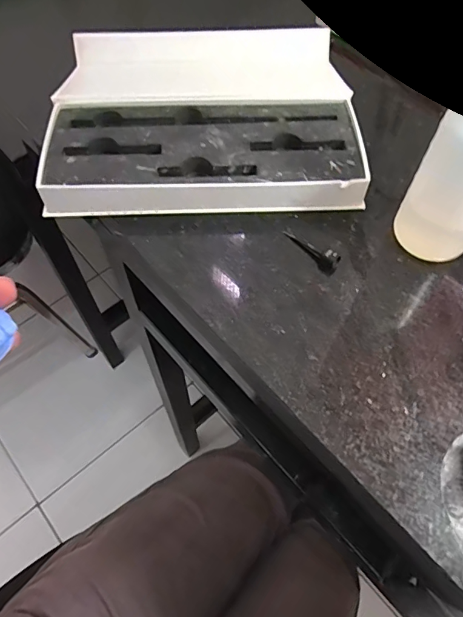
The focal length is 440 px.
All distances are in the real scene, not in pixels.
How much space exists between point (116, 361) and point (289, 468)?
764 millimetres

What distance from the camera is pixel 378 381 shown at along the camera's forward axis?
0.790 ft

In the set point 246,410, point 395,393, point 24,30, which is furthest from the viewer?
point 24,30

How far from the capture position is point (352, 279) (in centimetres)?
27.3

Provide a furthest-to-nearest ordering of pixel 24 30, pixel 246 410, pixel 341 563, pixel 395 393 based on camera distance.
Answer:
pixel 24 30
pixel 341 563
pixel 246 410
pixel 395 393

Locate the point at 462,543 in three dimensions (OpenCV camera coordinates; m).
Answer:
(0.105, 0.107, 0.201)

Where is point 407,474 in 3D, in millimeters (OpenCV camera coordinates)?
(86, 81, 217)

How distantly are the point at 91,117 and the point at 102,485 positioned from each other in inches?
33.81

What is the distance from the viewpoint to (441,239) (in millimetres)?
265

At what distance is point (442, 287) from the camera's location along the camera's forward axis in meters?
0.272

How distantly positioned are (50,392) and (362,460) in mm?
975

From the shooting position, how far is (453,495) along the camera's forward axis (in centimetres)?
21.3

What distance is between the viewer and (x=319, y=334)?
0.256 m

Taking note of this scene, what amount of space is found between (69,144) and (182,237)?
10.1cm

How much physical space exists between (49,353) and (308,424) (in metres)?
0.977

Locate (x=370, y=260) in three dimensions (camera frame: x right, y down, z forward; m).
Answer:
(0.088, -0.030, 0.281)

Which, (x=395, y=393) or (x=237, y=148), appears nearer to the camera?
(x=395, y=393)

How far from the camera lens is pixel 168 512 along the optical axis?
471 mm

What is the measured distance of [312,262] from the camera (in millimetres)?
279

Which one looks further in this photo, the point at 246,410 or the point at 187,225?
the point at 246,410

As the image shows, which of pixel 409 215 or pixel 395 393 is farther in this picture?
pixel 409 215

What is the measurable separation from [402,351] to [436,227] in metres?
0.077

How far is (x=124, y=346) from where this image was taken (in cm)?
106.7
